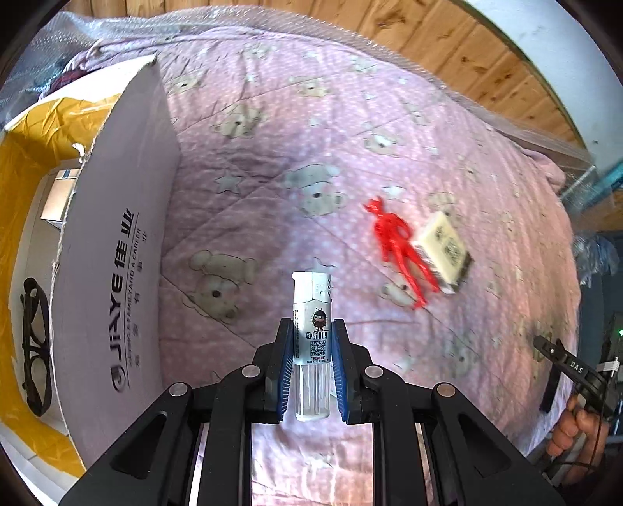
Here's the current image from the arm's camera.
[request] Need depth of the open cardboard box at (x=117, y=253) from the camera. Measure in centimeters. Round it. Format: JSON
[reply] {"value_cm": 10}
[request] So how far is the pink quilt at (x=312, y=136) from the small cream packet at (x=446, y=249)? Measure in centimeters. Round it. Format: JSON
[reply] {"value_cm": 19}
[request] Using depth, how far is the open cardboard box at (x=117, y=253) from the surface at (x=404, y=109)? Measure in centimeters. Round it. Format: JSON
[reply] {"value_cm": 40}
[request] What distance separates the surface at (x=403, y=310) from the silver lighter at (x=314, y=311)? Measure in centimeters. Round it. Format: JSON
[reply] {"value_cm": 14}
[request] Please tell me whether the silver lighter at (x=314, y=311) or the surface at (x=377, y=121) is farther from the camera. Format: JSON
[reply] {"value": "surface at (x=377, y=121)"}
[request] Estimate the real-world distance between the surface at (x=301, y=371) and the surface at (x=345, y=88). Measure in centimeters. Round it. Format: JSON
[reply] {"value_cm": 36}
